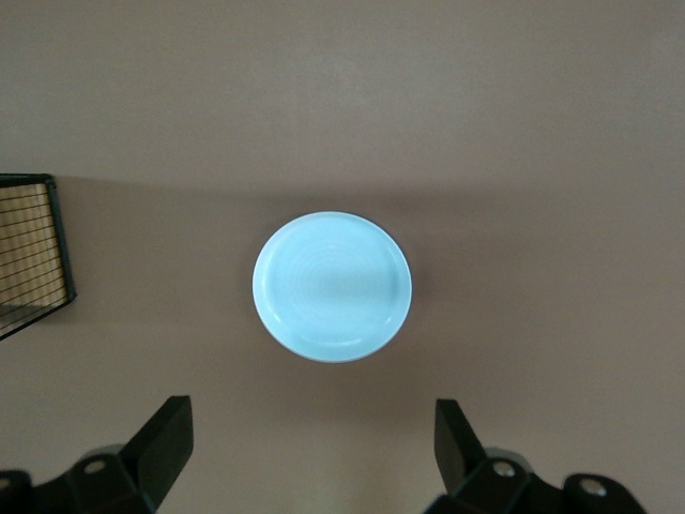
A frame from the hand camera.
[request] Could you estimate how far the pale blue plate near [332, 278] is from the fingertips of the gripper? Tell me briefly.
[reply] 332 millimetres, roughly.
